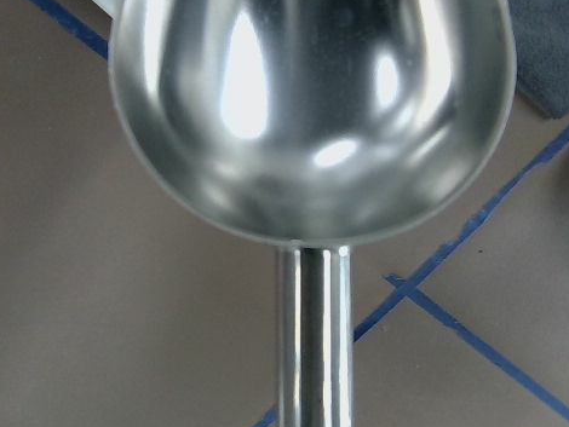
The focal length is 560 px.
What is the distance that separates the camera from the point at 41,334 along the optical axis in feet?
1.371

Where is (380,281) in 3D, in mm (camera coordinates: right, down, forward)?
(72, 51, 426)

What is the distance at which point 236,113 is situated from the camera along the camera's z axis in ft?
0.495

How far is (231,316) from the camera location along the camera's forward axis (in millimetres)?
427

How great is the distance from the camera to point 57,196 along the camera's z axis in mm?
376

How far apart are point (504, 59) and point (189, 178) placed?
9.7 cm

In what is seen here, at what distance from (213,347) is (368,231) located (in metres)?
0.314

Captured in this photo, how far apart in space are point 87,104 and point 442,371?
0.341 m

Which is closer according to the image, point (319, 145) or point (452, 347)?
point (319, 145)

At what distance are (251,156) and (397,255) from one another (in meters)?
0.287

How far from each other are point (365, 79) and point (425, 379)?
0.370m

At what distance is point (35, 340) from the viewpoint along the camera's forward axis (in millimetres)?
419

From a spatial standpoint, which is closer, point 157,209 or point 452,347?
point 157,209

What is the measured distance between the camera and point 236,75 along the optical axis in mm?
151

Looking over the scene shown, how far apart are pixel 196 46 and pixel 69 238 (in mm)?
277

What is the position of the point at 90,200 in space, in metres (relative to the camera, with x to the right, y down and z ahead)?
(-0.133, -0.009, 0.379)

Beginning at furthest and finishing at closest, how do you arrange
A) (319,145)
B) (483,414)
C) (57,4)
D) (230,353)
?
(483,414) → (230,353) → (57,4) → (319,145)

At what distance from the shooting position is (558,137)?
391 millimetres

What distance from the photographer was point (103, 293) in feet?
1.342

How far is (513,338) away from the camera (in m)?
0.457

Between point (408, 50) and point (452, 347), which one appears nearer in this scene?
point (408, 50)

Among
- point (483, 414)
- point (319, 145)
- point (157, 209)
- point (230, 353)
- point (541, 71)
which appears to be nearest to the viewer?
point (319, 145)

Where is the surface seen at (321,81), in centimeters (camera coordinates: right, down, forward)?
(1.0, -3.5, 14.9)
